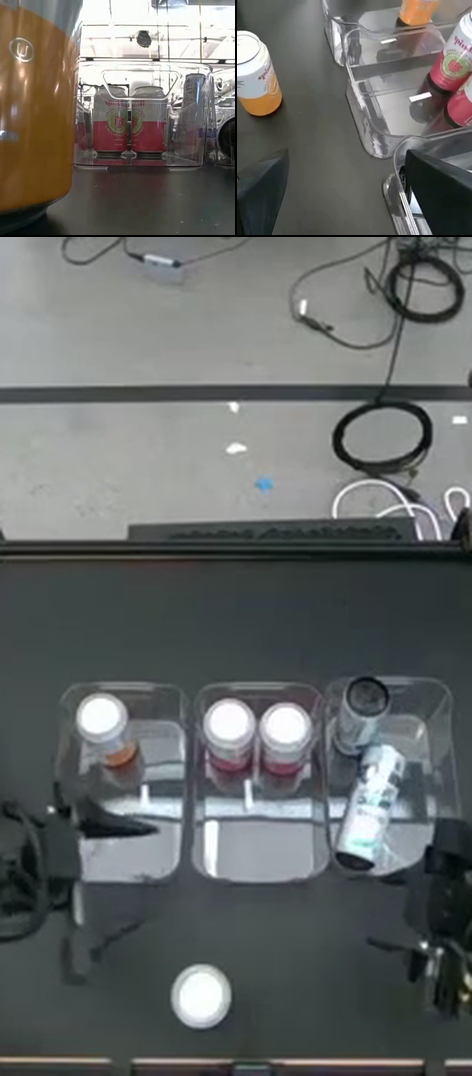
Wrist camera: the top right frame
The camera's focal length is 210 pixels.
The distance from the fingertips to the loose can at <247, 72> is 19.7 centimetres.
